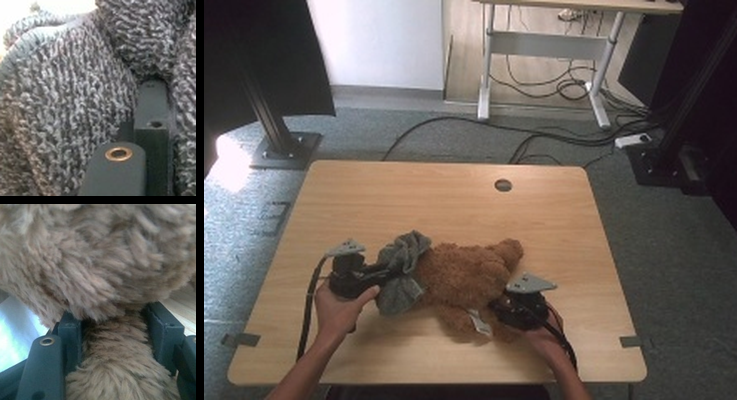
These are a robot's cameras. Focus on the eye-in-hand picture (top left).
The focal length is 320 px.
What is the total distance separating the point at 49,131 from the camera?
0.344 ft

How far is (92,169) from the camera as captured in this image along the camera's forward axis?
73 millimetres

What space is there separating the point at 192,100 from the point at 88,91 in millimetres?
33

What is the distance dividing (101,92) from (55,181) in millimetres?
31

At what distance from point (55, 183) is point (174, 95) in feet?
0.15

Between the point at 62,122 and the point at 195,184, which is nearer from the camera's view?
the point at 195,184

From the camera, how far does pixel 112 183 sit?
67mm

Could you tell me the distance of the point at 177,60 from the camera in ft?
0.32

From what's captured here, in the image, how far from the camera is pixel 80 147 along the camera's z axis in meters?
0.10

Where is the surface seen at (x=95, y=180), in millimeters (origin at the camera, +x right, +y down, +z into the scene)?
(0, 17, 69)

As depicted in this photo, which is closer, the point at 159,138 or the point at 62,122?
the point at 159,138

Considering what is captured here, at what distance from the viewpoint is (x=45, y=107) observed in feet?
0.34

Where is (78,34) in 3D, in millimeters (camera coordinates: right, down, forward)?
(-6, -20, 108)

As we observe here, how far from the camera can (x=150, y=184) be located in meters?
0.08

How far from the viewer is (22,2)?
0.28 metres

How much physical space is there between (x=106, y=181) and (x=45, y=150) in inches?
1.61

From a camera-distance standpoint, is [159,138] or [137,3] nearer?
[159,138]

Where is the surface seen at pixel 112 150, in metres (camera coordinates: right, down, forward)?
(0.004, 0.013, 0.079)

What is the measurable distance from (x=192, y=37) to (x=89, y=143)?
0.149ft

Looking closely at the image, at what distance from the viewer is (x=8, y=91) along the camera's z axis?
0.361 feet

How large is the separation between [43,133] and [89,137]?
0.045 ft
